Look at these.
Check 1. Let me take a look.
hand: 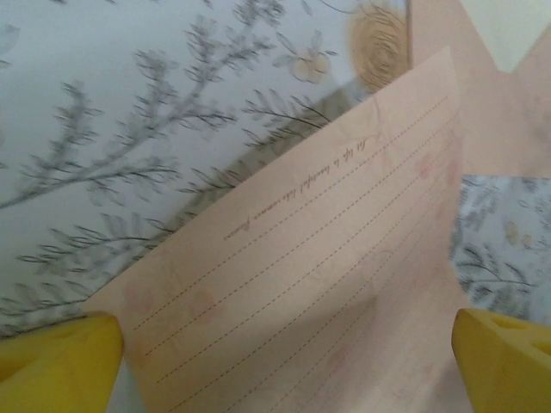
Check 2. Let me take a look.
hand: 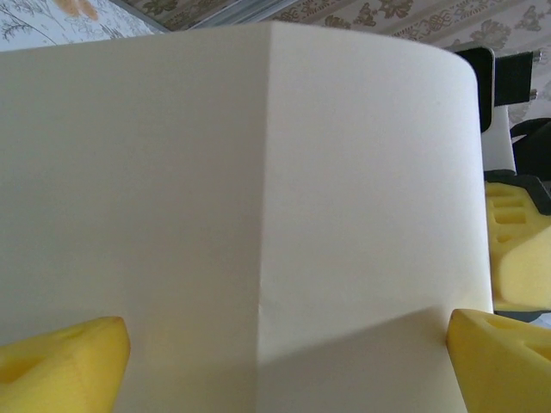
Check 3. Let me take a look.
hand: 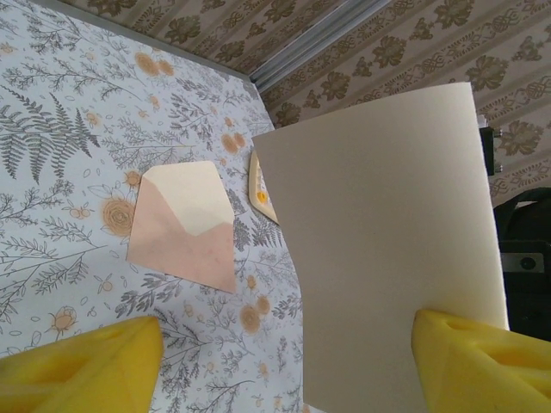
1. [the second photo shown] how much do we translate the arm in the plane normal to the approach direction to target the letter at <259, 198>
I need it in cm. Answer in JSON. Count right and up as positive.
{"right_cm": -0.7, "up_cm": 3.3}
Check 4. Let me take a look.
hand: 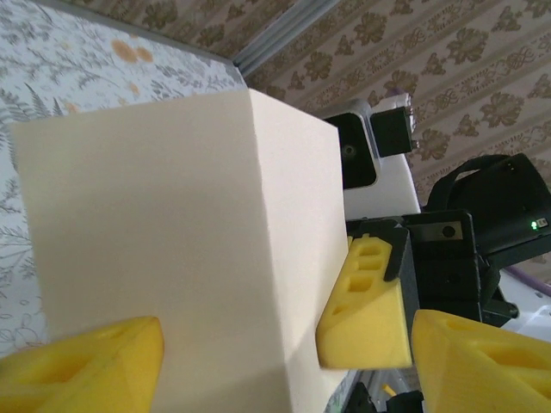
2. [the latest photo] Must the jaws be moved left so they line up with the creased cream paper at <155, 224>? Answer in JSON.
{"answer": true}
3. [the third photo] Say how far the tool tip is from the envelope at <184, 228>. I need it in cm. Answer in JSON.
{"answer_cm": 36.0}
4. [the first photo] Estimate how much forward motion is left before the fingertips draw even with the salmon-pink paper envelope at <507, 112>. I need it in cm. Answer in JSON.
{"answer_cm": 13.4}
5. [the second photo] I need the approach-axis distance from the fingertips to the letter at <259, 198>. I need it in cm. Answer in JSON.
{"answer_cm": 1.7}
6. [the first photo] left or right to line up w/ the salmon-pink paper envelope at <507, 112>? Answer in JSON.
{"answer": "right"}
